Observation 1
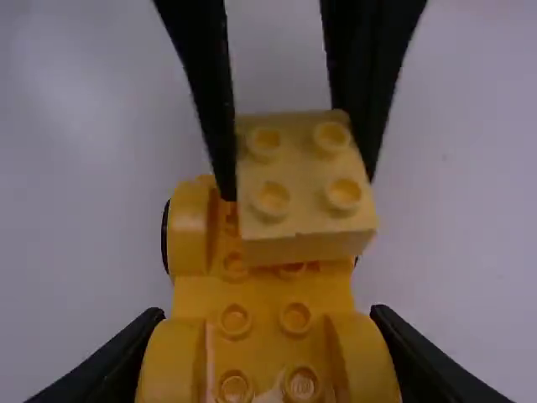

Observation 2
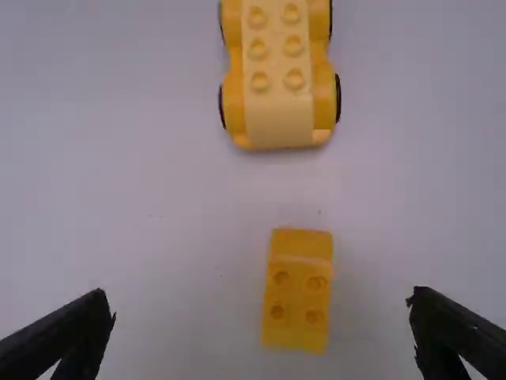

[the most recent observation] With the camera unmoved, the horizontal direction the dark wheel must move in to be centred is left.
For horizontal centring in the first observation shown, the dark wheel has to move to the right.
